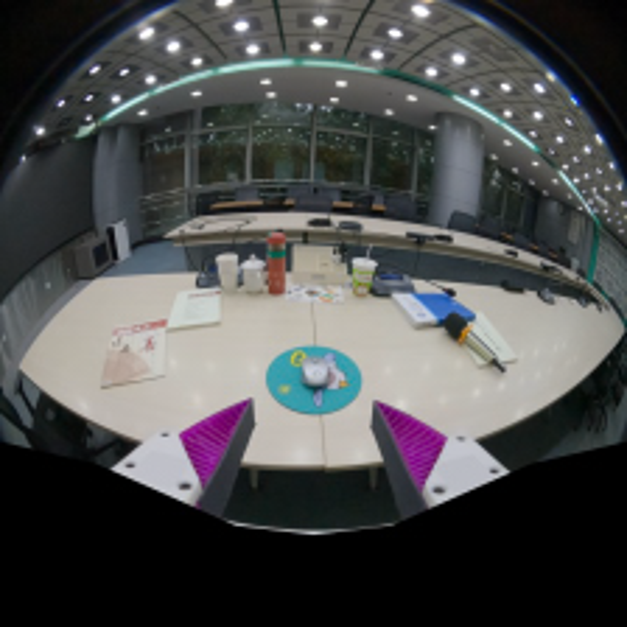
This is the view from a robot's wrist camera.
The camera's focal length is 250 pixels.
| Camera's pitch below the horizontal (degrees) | 32 |
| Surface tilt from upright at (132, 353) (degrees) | 89 |
